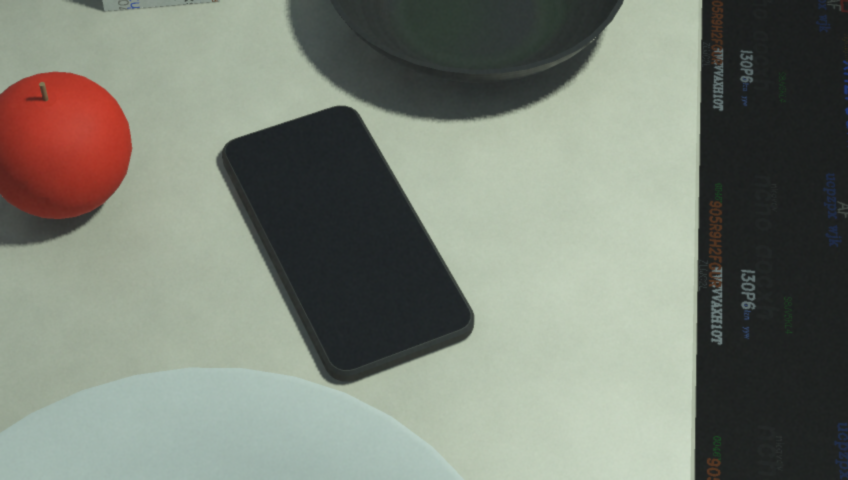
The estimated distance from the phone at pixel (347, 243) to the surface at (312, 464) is 12.1 centimeters.
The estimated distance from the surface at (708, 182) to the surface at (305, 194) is 100.2 centimeters.
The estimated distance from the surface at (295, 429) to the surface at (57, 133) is 17.4 centimeters.
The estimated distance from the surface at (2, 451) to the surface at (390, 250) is 19.9 centimeters.
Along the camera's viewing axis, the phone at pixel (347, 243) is 75.7 centimeters out.
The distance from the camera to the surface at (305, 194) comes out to 77.4 centimeters.
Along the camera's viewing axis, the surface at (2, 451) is 66.9 centimeters out.
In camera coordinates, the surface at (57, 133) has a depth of 72.6 centimeters.
